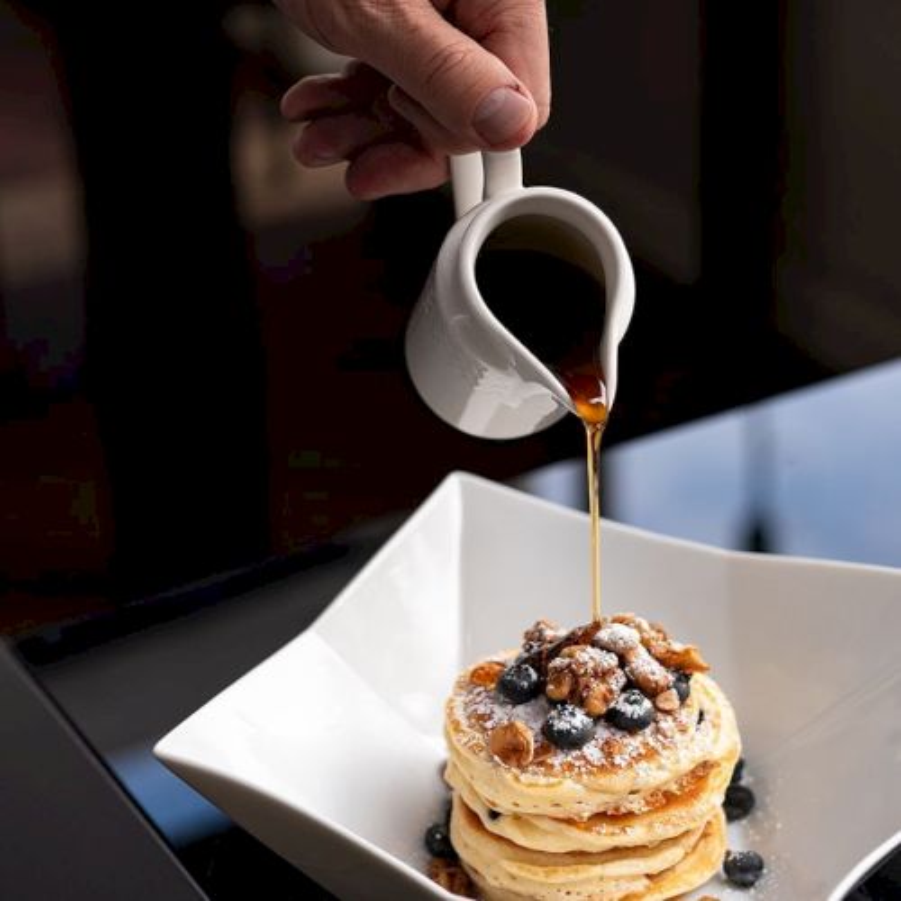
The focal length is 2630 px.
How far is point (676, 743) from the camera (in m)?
0.85
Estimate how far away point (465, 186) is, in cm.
87.3
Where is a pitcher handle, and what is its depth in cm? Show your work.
Position in the image: (483, 177)
Edges: (455, 191), (521, 159)
Apparent span = sqrt((521 - 455)^2 + (191 - 159)^2) = 73 px
Real span ≈ 2.5 cm
Distance = focal length * real span / apparent span = 2630 * 2.5 / 73 = 90.1 cm
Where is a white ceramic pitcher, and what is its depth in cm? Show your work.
Position in the image: (474, 334)
Edges: (474, 435), (518, 154)
Apparent span = sqrt((518 - 474)^2 + (435 - 154)^2) = 284 px
Real span ≈ 9.2 cm
Distance = focal length * real span / apparent span = 2630 * 9.2 / 284 = 85.2 cm
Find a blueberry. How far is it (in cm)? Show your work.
Position in the image: (568, 727)
Edges: (545, 725), (593, 730)
Apparent span = sqrt((593 - 545)^2 + (730 - 725)^2) = 48 px
Real span ≈ 1.6 cm
Distance = focal length * real span / apparent span = 2630 * 1.6 / 48 = 87.7 cm
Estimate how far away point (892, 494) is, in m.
1.10
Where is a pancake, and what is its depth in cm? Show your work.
Position in the image: (590, 764)
Edges: (449, 757), (737, 750)
Apparent span = sqrt((737 - 449)^2 + (757 - 750)^2) = 288 px
Real span ≈ 9.2 cm
Distance = focal length * real span / apparent span = 2630 * 9.2 / 288 = 84.0 cm
